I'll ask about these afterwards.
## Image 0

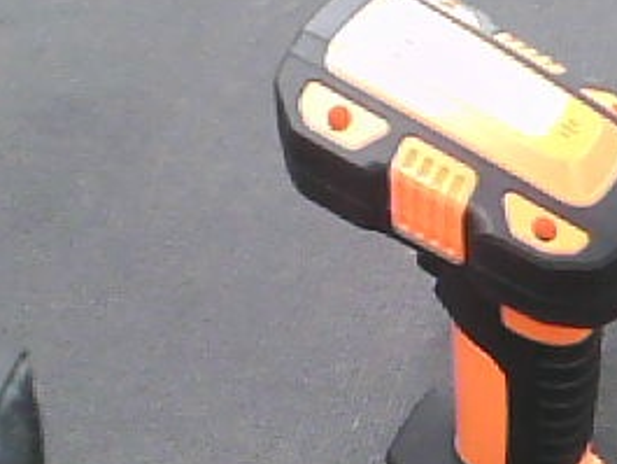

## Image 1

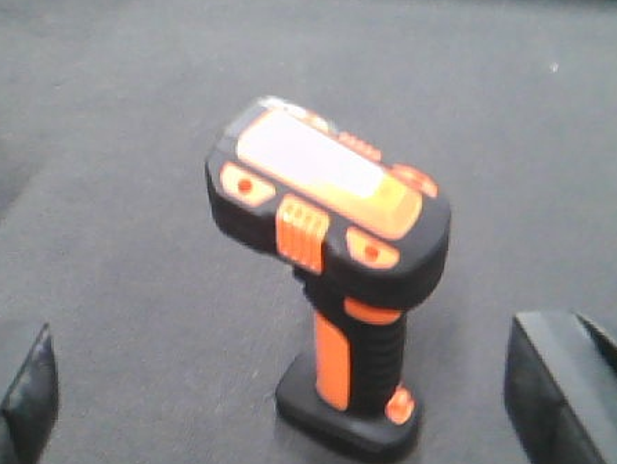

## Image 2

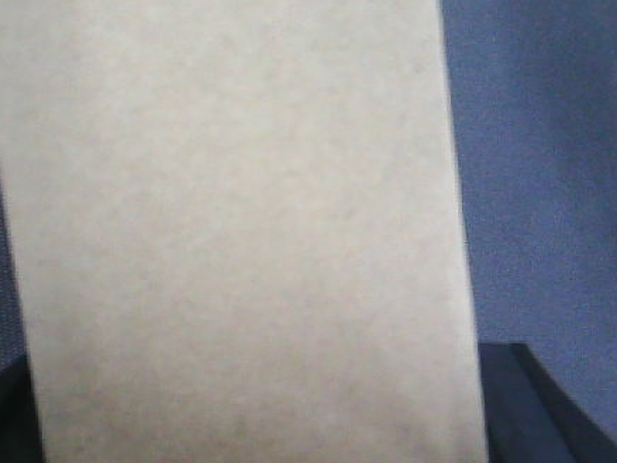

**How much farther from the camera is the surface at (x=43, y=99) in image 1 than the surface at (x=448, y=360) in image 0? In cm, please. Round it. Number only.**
21

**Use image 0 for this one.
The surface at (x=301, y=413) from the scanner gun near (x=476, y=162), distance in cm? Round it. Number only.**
19

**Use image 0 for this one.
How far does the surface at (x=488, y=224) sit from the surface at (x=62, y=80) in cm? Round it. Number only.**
38

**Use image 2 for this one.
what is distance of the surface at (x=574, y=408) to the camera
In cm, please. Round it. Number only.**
8

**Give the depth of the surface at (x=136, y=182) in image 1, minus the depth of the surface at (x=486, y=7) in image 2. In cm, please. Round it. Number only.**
17

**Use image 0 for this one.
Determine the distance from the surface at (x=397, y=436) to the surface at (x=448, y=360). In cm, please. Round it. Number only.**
5

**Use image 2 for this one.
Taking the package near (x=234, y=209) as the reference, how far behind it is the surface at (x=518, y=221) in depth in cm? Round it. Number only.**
32

